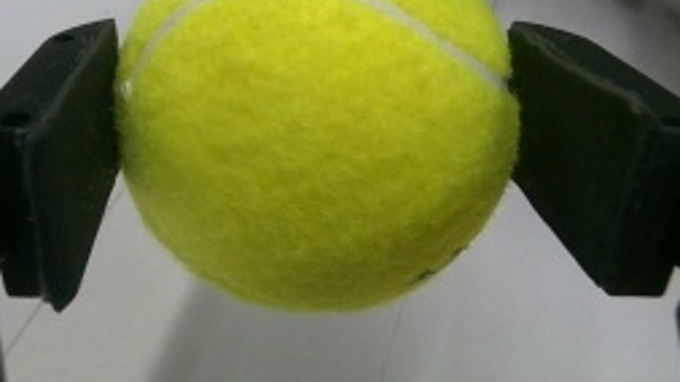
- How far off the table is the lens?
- The camera is 16.5 centimeters above the table.
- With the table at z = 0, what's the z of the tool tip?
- The fingertips are 8.4 centimeters off the table.
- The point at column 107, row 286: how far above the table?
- The point at column 107, row 286 is 0.0 centimeters above the table.
